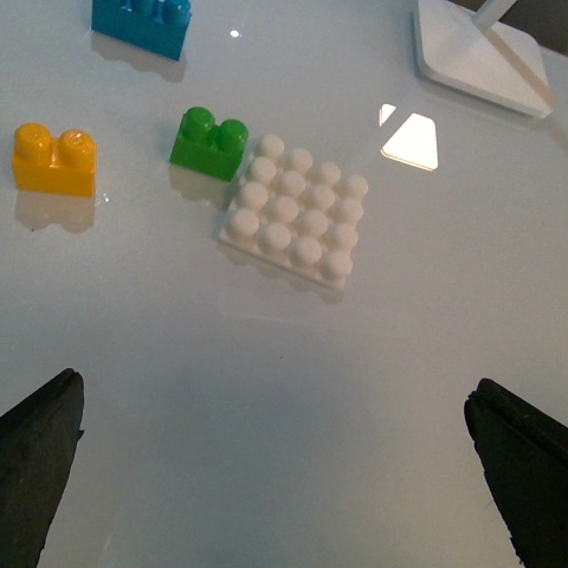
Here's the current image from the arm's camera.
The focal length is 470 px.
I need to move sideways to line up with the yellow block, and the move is 14.9 cm to the left.
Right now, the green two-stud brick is 35.0 cm from the gripper tips.
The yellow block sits 36.4 cm from the camera.
